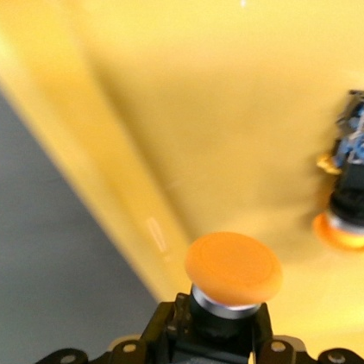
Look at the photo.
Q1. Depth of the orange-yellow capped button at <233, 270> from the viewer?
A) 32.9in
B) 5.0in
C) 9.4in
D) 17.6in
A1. B

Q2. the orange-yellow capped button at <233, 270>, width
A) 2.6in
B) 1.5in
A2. B

